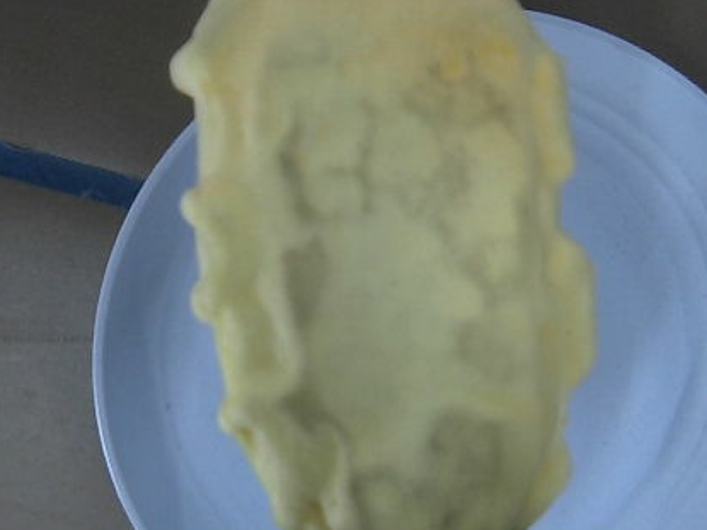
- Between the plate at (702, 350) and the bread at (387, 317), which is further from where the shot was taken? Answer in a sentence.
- I think the plate.
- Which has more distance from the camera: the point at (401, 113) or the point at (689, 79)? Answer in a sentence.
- That's the point at (689, 79).
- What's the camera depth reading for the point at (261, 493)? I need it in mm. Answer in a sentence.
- Its depth is about 239 mm.
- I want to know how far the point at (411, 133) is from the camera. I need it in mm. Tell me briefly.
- 121 mm, roughly.
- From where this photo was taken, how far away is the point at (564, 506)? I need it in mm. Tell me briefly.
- Approximately 247 mm.
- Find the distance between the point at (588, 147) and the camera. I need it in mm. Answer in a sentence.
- The depth is 226 mm.
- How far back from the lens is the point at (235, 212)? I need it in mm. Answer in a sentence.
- I'd estimate 120 mm.
